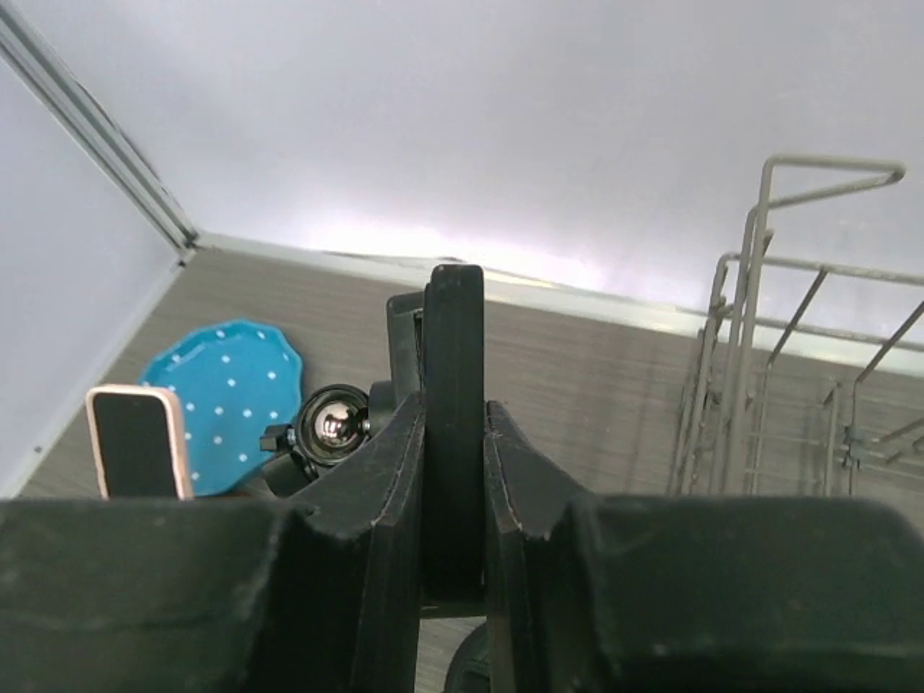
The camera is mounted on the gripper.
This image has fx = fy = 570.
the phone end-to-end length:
6.8 cm
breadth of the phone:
1.1 cm
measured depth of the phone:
11.6 cm
